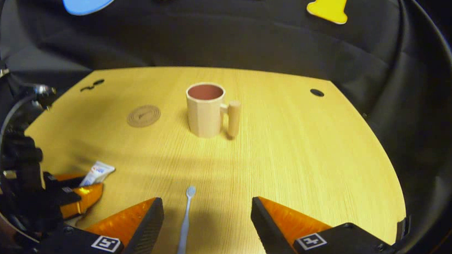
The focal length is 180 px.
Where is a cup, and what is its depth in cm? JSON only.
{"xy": [207, 108], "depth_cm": 32.6}
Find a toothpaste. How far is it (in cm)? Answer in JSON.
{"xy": [100, 170], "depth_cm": 29.0}
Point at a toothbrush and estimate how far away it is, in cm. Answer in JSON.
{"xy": [190, 189], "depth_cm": 27.3}
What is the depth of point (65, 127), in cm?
43.9
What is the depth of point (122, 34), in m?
0.532
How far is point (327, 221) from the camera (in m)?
0.196
